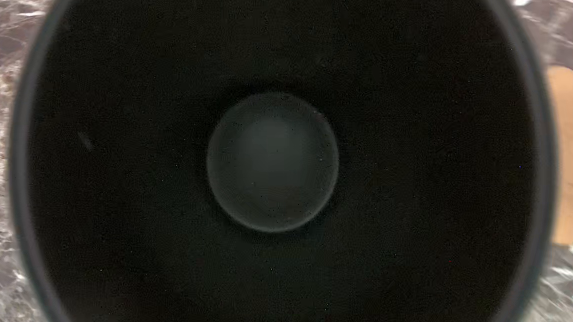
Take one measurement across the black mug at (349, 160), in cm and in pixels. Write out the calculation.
Real size: about 8.3 cm
Endpoints: (9, 160), (556, 160)
Size in pixels = 556 - 9 = 547 px
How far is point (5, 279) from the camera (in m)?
0.247
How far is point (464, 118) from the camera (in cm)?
6.7
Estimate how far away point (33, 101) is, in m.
0.055
